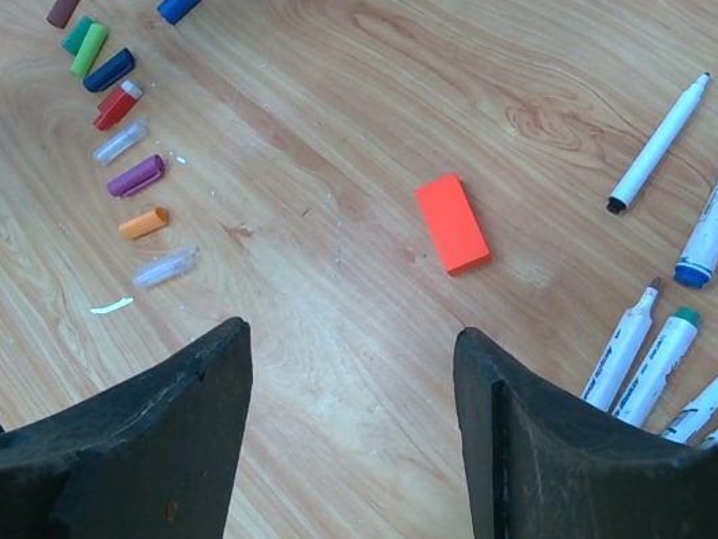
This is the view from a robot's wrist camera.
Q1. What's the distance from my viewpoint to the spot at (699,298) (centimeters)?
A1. 26.8

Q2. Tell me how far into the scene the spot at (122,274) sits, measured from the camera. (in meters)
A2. 0.389

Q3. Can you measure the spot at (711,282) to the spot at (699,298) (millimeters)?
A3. 10

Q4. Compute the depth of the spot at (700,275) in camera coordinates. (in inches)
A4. 10.2

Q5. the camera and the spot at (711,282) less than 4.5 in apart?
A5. No.

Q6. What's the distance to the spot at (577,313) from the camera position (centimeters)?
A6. 28.6

